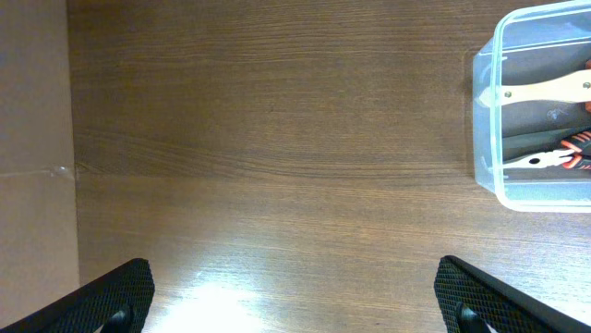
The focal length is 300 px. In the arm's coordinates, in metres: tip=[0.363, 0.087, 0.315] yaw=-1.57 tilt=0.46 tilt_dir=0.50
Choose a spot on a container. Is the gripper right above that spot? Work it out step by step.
Container: at (536, 50)
Going straight down, the gripper lands at: (351, 181)
Offset right in the picture ≈ 0.214 m
Offset up in the picture ≈ 0.163 m
Picture right, in the arm's axes = (cos(yaw), sin(yaw)) = (cos(-1.57), sin(-1.57)) = (0.001, -1.000)
Picture up, in the arm's axes = (-sin(yaw), cos(yaw)) = (1.000, 0.001)
Move = offset right * picture right + offset up * picture up = 0.214 * (0.001, -1.000) + 0.163 * (1.000, 0.001) = (0.163, -0.214) m
Goal = tip + move = (0.363, 0.087) + (0.163, -0.214) = (0.526, -0.127) m
Length of the move = sqrt(0.163^2 + (-0.214)^2) = 0.269 m
Lined up (within 0.02 m)? 0.269 >= 0.02, so no
